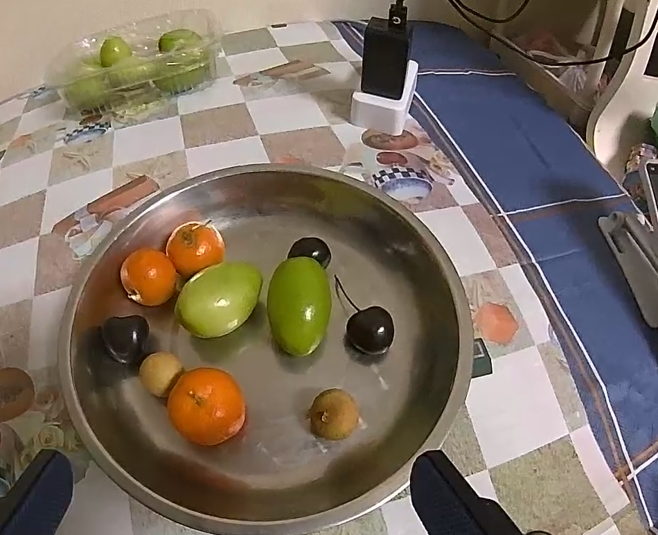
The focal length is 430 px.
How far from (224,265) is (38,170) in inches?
10.14

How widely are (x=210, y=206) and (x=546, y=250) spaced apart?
0.853 ft

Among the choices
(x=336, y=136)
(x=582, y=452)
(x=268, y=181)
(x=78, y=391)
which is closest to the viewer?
(x=78, y=391)

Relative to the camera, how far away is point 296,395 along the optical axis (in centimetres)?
23.1

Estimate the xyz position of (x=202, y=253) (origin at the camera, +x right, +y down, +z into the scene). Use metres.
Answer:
(-0.078, -0.010, 0.256)

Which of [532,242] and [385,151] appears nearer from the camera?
[532,242]

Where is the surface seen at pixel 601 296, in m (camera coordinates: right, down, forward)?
(0.222, 0.012, 0.292)

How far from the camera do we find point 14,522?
2.23 inches

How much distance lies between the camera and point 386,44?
322 mm

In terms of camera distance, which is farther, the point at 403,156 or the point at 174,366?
the point at 403,156

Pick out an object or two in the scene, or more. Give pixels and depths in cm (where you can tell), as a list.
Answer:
- white stand [381,111]: 36.5 cm
- steel plate [414,434]: 20.5 cm
- holder [635,272]

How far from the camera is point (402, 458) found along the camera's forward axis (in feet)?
0.628

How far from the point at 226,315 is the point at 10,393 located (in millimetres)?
159

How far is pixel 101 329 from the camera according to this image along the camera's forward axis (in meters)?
0.230

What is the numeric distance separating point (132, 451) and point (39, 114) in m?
0.438

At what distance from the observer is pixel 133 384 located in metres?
0.221

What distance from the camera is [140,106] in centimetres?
39.9

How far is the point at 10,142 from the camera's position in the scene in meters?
0.373
